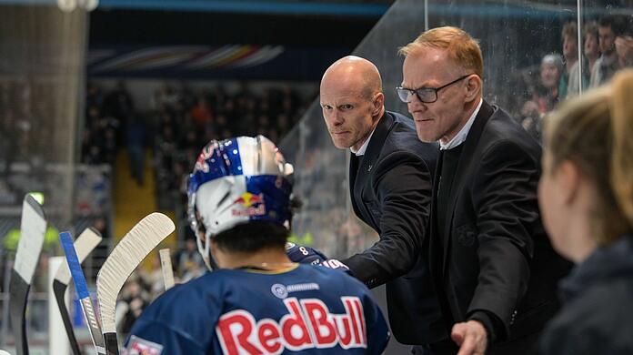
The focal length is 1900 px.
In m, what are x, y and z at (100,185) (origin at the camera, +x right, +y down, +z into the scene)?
(-3.13, 0.11, 27.61)

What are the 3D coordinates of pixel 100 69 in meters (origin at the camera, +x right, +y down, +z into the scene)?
(-3.41, -1.70, 30.06)

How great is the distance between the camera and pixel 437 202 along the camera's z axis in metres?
4.12

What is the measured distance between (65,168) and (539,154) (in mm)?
12916

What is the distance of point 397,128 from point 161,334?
2196mm

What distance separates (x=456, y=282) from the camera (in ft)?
12.9

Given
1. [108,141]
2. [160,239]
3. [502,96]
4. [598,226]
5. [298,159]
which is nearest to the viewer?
[598,226]

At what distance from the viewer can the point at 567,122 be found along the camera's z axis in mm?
2037

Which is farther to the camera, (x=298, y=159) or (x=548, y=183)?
(x=298, y=159)

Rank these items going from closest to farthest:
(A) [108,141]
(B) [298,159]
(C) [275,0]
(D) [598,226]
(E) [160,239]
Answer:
(D) [598,226], (E) [160,239], (B) [298,159], (C) [275,0], (A) [108,141]

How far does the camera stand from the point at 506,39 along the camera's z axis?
541 cm

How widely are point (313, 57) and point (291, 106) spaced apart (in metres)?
1.98

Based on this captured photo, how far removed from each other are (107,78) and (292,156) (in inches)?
653

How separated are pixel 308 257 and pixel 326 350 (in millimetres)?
1050

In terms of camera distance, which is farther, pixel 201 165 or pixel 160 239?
pixel 160 239

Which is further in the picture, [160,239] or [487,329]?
[160,239]

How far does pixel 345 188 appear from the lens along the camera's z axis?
10.1m

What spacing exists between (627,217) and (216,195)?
108cm

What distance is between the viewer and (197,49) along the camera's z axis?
93.3 feet

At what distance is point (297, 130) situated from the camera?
47.8ft

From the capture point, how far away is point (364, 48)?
9.17m

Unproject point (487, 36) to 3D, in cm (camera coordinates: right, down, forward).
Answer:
(52, -42, 575)

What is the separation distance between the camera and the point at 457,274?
12.9 ft
